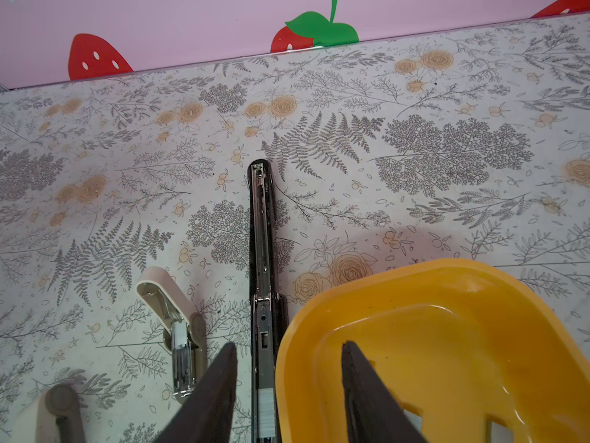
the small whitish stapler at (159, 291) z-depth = 19.8 centimetres.
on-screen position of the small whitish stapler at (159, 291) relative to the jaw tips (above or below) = Above.
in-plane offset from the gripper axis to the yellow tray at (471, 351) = Right by 14.0 centimetres, down by 8.3 centimetres.
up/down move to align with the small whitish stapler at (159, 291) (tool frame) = Down by 5.2 centimetres.
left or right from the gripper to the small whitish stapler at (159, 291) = Left.
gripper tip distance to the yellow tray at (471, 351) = 17.4 centimetres.
